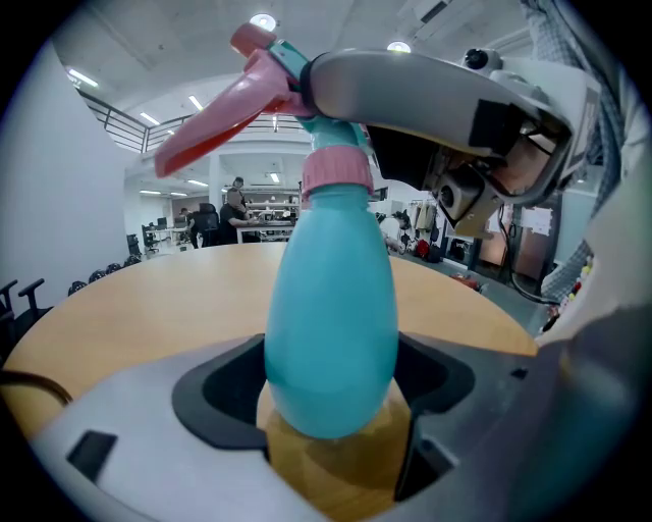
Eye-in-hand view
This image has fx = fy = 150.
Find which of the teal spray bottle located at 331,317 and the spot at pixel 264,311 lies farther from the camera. the spot at pixel 264,311
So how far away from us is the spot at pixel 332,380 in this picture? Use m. 0.054 m
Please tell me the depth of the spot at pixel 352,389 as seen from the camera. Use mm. 54 mm
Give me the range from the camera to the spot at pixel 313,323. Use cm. 5.7 cm
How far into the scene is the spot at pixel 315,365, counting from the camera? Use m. 0.055 m
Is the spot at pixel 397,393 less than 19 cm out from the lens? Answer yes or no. yes
